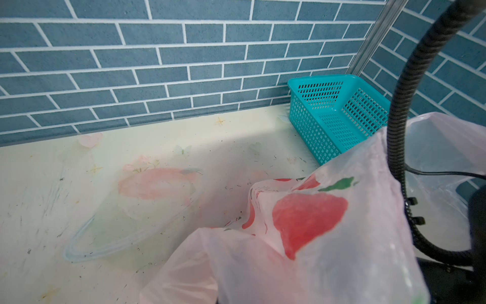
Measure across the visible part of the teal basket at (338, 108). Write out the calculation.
Real size ~ 25.8 cm
Opposite edges: (296, 129), (367, 83)
Size in pixels = sqrt((367 - 296)**2 + (129 - 83)**2) = 85 px
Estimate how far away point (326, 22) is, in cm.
46.5
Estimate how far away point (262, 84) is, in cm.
54.4
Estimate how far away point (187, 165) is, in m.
0.41
